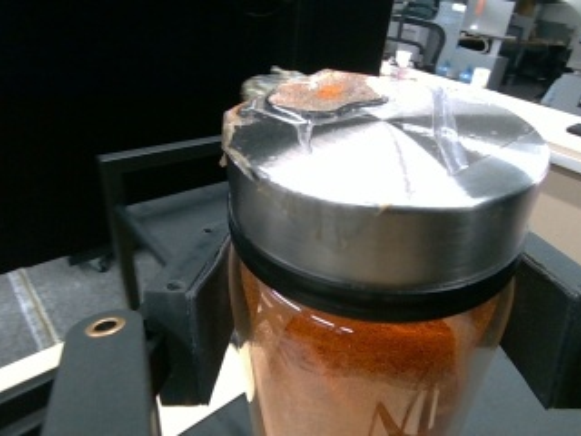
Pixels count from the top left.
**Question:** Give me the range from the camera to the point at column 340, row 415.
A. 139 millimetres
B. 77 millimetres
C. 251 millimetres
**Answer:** B.

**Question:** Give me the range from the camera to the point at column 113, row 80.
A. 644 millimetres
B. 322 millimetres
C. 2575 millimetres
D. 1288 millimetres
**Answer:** D.

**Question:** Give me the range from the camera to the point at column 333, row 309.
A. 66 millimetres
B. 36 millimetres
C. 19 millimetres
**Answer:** A.

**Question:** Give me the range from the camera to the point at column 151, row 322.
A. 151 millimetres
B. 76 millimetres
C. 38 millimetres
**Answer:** B.

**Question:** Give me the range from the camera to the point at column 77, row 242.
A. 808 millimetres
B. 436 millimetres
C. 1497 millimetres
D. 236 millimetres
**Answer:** C.

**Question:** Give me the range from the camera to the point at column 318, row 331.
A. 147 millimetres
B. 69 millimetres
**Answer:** B.

